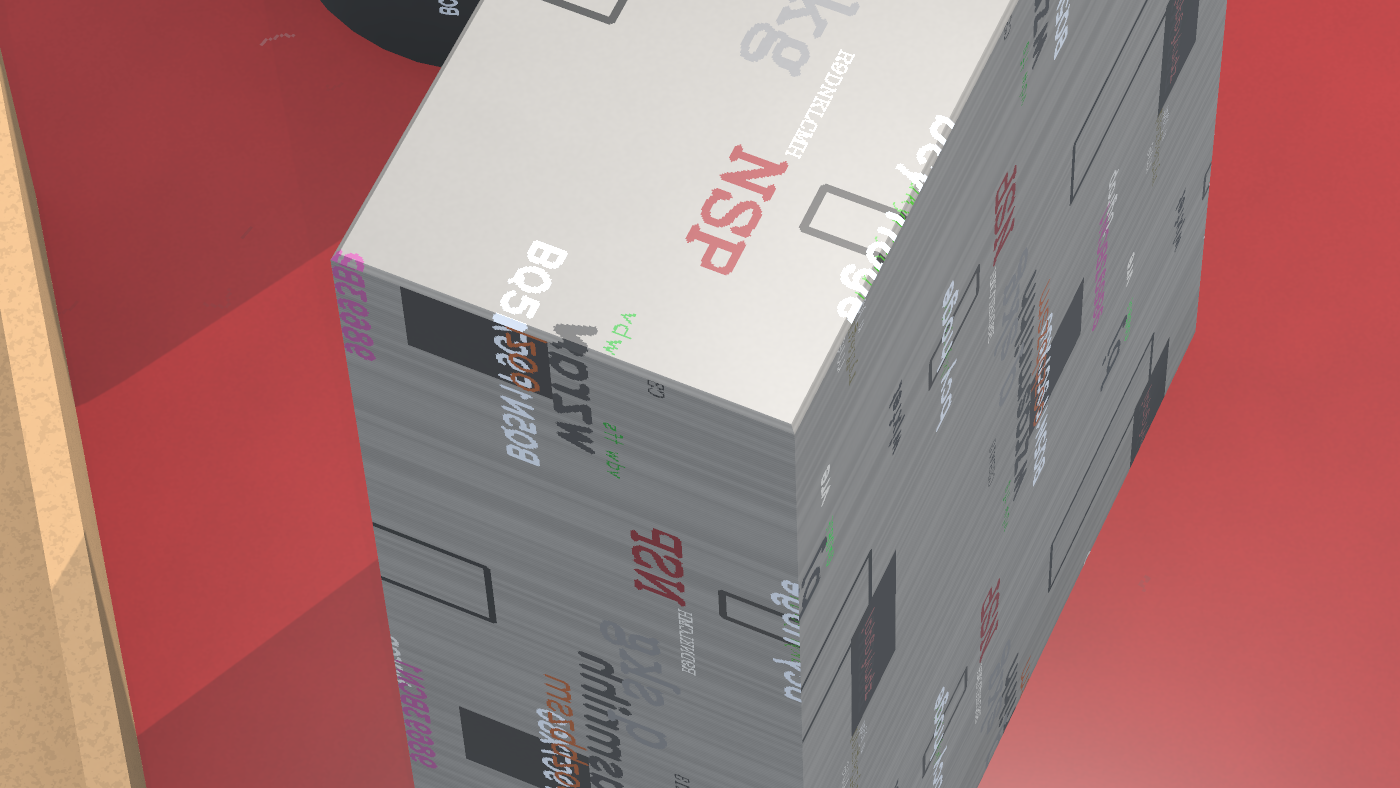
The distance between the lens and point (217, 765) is 882 mm.
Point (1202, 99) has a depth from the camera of 846 mm.
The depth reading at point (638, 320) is 671 mm.
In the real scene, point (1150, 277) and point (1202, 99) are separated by 31 mm, point to point.
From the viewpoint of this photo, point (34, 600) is 895 mm away.
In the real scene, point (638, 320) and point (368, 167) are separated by 276 mm, point to point.
